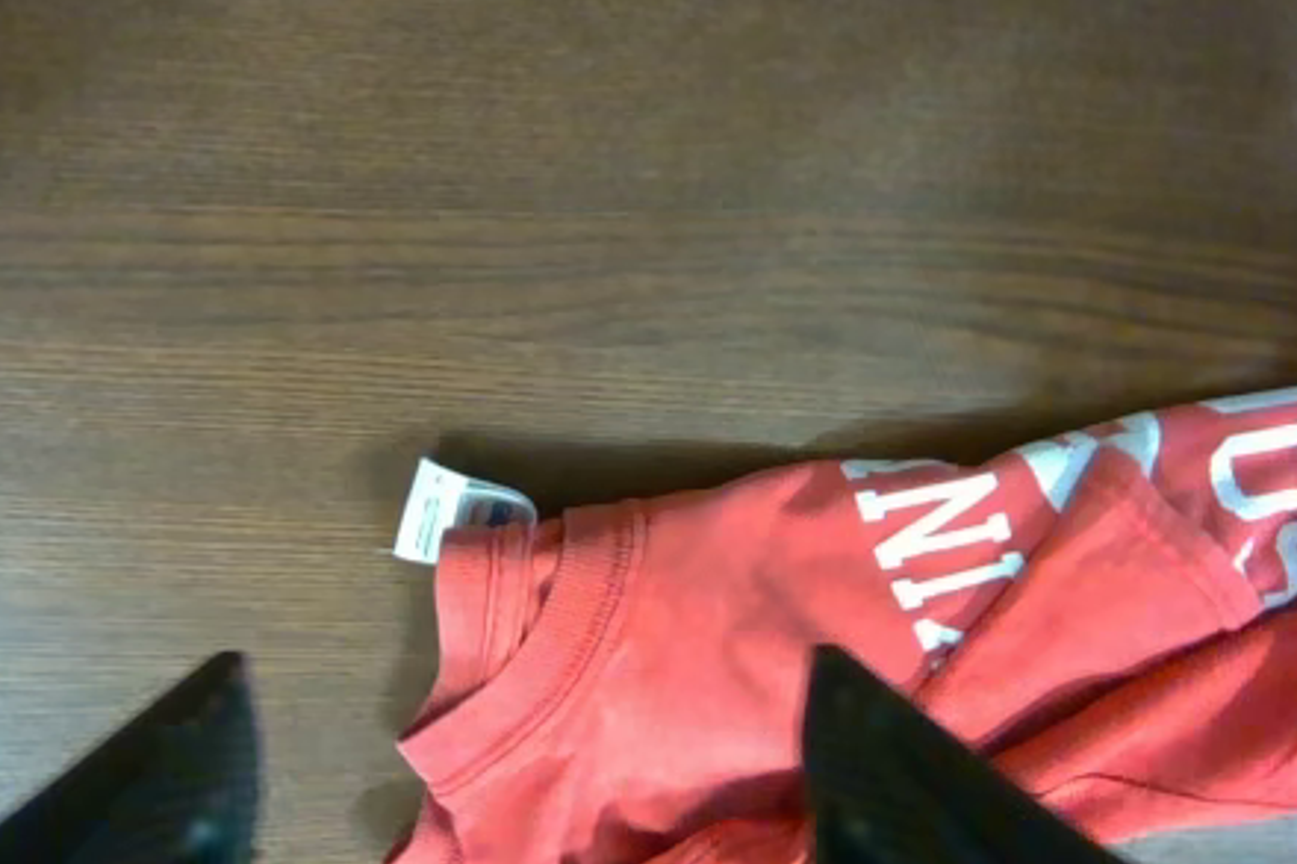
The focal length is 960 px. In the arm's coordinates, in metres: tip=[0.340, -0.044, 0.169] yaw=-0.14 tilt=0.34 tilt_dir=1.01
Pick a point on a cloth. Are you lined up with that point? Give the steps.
Cloth: at (1159, 600)
Spot straight below the gripper: (442, 390)
Offset right in the image ≈ 0.217 m
Offset up in the image ≈ -0.064 m
Image right, in the arm's axes = (cos(yaw), sin(yaw)) = (cos(-0.14), sin(-0.14)) = (0.990, -0.140)
Image up, in the arm's axes = (-sin(yaw), cos(yaw)) = (0.140, 0.990)
Move = offset right × image right + offset up × image up = 0.217 × (0.990, -0.140) + (-0.064) × (0.140, 0.990) = (0.206, -0.094) m
Goal = tip + move = (0.340, -0.044) + (0.206, -0.094) = (0.546, -0.138) m
Length of the move = √(0.206² + (-0.094)²) = 0.226 m
Lined up (within 0.02 m)? 0.226 ≥ 0.02, so no
